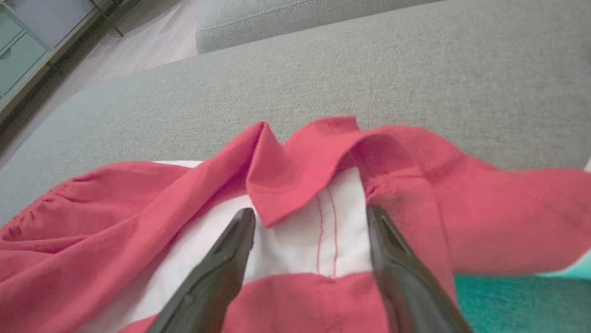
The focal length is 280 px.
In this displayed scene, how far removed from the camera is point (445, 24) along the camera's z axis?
20.9 centimetres

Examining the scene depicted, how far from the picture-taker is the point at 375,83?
0.620 ft

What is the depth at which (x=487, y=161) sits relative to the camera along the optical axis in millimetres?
125

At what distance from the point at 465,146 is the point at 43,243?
9.10 inches

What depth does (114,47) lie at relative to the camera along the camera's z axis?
1.926 m

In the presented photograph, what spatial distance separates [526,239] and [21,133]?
92.95 inches

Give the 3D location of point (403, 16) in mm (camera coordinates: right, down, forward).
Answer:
(92, -127, 245)

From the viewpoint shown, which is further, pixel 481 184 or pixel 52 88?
pixel 52 88

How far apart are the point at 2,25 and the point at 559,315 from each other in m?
2.525

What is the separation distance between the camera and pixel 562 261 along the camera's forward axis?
81 millimetres

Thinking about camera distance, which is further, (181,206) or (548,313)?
(181,206)

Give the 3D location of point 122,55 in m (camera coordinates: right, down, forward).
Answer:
(-1.029, -0.654, 1.750)

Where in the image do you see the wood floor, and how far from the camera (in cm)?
[130, 40], 187.6 cm

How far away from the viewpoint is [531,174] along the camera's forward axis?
0.097 meters

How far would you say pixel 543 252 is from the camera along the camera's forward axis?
0.273 feet

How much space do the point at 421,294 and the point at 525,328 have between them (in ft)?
0.188

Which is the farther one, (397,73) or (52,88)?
(52,88)

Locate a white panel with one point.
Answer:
[335,240]

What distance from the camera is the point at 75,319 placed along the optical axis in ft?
0.419
